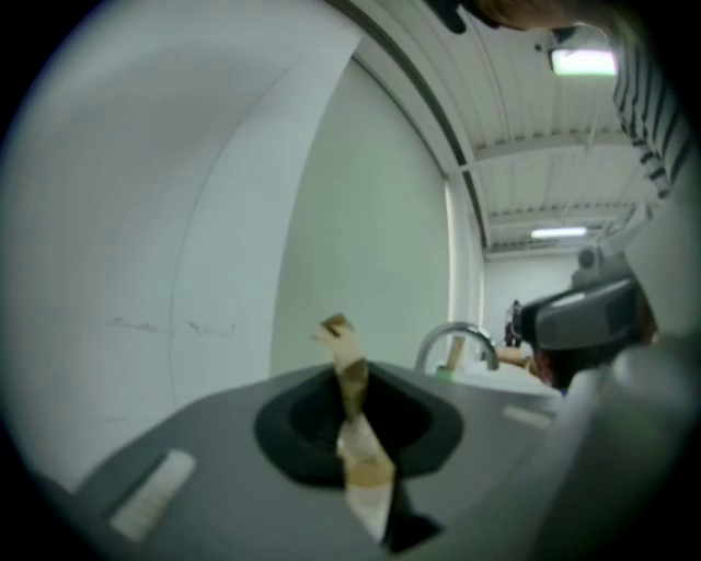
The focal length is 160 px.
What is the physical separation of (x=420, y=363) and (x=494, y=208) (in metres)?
3.340

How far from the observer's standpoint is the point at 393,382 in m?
0.074

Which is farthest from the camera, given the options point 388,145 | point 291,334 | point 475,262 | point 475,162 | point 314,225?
point 475,262

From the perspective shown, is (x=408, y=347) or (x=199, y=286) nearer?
(x=199, y=286)

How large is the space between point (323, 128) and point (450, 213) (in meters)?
1.533

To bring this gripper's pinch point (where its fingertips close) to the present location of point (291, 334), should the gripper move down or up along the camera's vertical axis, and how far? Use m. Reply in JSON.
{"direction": "down", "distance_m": 0.061}

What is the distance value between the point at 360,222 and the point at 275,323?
0.374 meters

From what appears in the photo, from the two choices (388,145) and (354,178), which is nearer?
(354,178)

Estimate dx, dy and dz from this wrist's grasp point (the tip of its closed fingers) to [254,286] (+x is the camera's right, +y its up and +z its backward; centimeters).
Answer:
(-10.1, 4.7, -3.3)

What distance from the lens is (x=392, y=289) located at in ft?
2.008

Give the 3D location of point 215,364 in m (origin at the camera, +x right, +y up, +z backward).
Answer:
(-0.121, -0.074, -0.112)

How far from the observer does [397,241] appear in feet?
2.149

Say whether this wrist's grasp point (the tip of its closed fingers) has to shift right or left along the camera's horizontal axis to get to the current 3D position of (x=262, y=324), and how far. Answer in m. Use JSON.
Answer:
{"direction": "left", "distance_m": 0.095}

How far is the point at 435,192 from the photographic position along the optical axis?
1.199 meters

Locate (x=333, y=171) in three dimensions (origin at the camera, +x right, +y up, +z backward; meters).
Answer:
(-0.054, 0.314, -0.425)

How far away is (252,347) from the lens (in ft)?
0.450

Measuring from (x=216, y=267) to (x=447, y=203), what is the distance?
6.327 ft

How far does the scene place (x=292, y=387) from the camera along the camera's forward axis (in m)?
0.069

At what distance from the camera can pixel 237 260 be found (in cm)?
13.2

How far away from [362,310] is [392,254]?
268mm

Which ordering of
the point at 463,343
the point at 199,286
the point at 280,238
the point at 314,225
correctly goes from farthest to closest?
the point at 463,343 → the point at 314,225 → the point at 280,238 → the point at 199,286

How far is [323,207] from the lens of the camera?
15.64 inches

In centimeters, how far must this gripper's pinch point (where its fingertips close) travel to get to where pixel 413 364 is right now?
80.1

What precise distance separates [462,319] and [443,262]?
543mm

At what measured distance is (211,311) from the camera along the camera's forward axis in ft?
0.378

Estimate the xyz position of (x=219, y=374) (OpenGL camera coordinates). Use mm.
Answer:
(-119, -85, -113)

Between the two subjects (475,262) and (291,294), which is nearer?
(291,294)
